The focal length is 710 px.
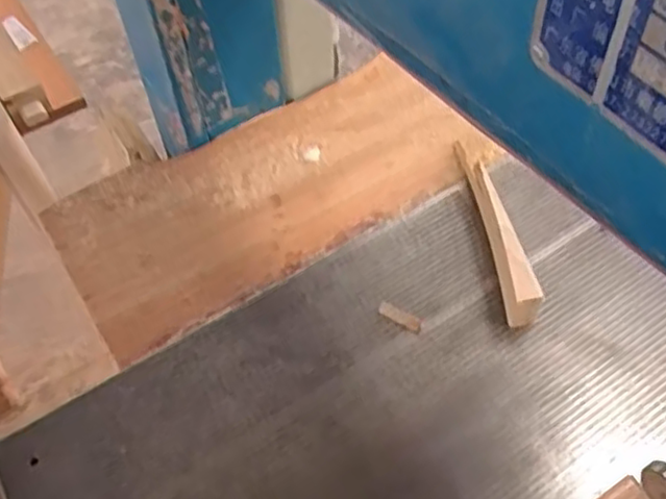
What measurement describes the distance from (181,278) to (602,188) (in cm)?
46.0

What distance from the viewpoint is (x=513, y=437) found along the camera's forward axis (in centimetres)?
53.2

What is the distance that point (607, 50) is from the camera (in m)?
0.181

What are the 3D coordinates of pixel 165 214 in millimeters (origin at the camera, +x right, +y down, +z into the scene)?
(-155, -33, 660)

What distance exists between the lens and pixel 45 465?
1.739ft

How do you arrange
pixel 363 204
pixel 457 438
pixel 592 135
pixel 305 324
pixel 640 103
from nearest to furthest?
1. pixel 640 103
2. pixel 592 135
3. pixel 457 438
4. pixel 305 324
5. pixel 363 204

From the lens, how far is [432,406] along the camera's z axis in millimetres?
547

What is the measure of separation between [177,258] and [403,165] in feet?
0.772

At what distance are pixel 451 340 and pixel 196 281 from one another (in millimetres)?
223

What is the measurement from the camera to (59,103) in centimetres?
88.6

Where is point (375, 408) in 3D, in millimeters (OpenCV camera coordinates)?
(33, 123, 548)

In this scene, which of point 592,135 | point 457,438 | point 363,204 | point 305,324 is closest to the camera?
point 592,135

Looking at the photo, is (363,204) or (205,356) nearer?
(205,356)

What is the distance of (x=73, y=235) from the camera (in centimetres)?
64.3

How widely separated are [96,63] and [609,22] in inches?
72.68

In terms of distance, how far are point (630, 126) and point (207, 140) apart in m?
0.562

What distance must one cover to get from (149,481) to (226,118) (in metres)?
0.346

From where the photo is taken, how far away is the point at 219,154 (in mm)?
696

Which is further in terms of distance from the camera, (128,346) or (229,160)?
(229,160)

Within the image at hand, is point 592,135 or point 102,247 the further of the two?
point 102,247

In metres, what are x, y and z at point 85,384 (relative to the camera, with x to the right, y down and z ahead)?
(-0.200, 0.110, 0.584)

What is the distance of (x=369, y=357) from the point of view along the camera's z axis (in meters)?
0.570

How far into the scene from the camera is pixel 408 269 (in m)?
0.618
